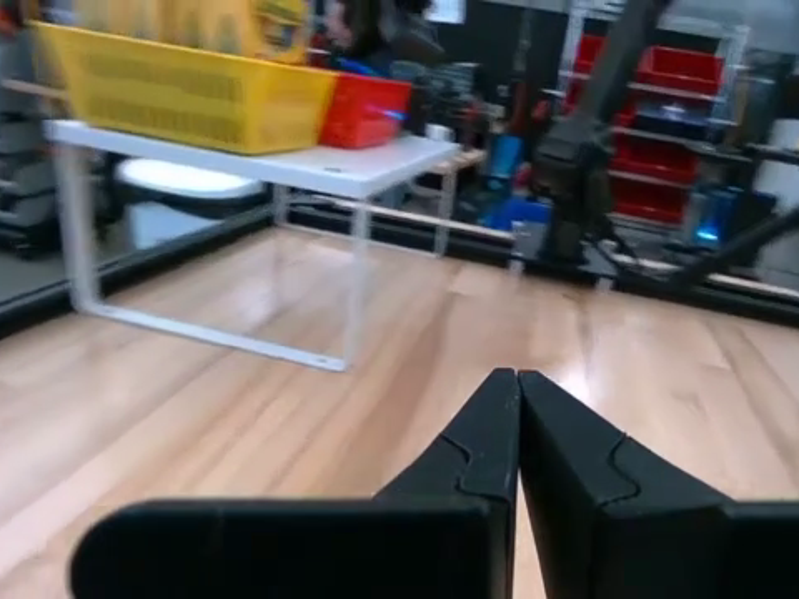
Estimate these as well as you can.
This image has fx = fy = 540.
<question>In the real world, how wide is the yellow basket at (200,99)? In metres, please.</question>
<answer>0.058 m or so.</answer>
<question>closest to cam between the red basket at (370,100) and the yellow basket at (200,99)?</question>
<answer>the yellow basket</answer>
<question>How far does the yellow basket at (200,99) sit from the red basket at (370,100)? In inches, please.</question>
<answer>Straight line: 5.7 in.</answer>
